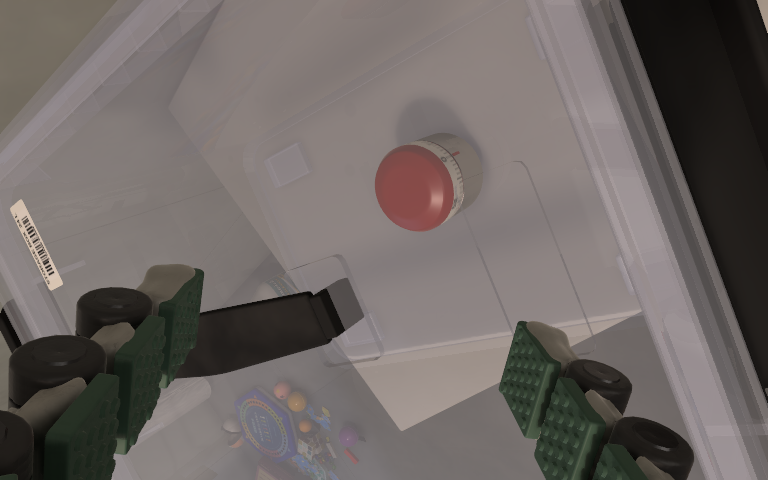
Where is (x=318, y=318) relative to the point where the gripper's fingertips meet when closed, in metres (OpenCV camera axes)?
(-0.019, 0.001, 0.075)

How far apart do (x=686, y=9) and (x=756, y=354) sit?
0.339ft

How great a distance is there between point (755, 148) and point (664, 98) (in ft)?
0.103

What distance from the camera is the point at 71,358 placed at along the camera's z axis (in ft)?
0.322

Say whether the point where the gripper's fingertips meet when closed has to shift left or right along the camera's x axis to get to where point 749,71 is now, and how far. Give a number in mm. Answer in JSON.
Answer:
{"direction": "right", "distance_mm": 108}

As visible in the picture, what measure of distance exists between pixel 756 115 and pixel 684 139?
0.021m

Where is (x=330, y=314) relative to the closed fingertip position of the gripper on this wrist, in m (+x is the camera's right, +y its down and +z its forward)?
(-0.014, 0.000, 0.073)

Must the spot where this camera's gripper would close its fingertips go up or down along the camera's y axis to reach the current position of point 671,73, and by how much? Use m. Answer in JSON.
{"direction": "up", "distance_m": 0.076}

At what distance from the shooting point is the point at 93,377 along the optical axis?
99 millimetres

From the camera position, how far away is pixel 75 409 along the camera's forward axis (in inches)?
3.47

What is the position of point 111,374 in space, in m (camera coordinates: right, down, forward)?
(-0.051, 0.025, 0.109)

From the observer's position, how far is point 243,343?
254 mm

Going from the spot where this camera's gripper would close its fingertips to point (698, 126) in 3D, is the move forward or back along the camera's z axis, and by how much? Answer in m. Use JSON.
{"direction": "forward", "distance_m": 0.019}

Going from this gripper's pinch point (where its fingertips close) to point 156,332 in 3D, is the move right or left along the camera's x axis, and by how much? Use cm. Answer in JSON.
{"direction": "left", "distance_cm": 4.0}

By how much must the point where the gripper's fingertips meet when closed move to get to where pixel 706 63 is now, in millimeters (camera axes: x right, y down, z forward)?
(99, -79, 18)

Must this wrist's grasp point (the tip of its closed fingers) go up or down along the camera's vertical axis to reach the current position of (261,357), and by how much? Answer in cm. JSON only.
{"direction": "down", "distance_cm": 2.2}

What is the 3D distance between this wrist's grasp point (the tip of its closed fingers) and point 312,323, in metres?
0.080

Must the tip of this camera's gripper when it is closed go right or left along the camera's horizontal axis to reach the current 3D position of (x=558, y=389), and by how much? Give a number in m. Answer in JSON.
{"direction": "right", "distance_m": 0.046}

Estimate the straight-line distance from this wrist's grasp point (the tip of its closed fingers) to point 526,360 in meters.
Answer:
0.043

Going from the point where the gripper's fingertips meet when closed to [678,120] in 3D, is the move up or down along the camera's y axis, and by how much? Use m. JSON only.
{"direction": "up", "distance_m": 0.063}
